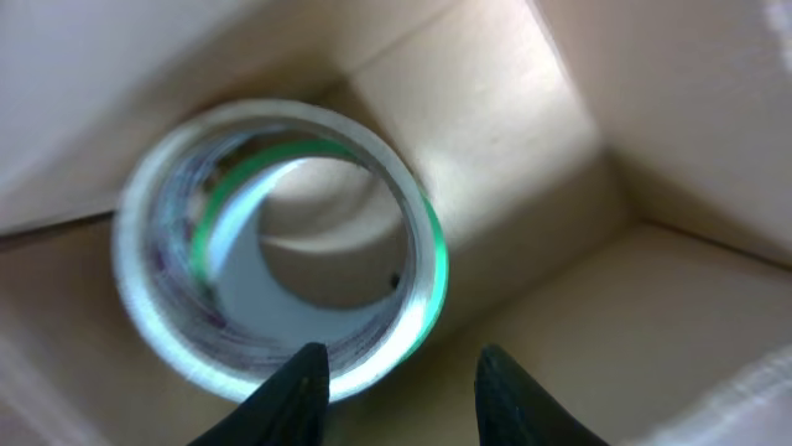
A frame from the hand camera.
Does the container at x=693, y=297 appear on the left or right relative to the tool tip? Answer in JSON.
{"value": "right"}
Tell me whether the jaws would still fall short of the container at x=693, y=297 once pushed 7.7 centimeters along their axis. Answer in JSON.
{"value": false}
